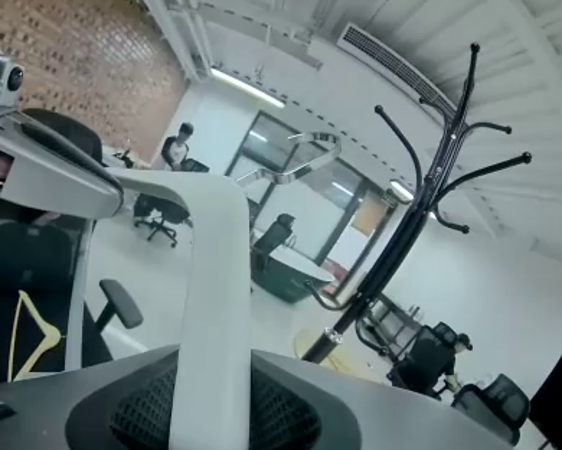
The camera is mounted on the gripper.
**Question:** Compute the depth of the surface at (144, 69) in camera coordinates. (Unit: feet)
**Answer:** 8.6 ft

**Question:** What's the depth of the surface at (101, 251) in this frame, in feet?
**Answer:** 6.6 ft

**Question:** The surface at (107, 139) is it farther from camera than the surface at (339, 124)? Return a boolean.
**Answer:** False

